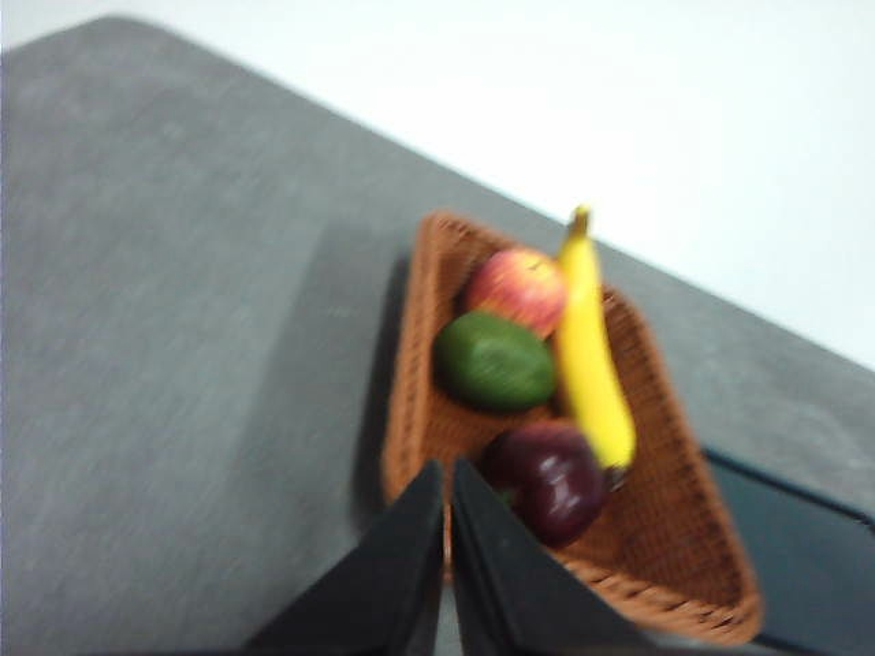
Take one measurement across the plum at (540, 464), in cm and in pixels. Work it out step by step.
True size ~ 5.7 cm
Edge pixels: (511, 431), (591, 522)
Apparent size = sqrt((591 - 511)**2 + (522 - 431)**2) = 121 px
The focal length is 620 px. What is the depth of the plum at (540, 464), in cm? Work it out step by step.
Distance = focal length * true size / apparent size = 620 * 5.7 / 121 = 29.2 cm
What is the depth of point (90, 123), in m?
0.46
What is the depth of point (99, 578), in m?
0.23
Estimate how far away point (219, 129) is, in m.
0.55
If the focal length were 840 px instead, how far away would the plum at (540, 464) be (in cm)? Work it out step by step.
Distance = focal length * true size / apparent size = 840 * 5.7 / 121 = 39.6 cm
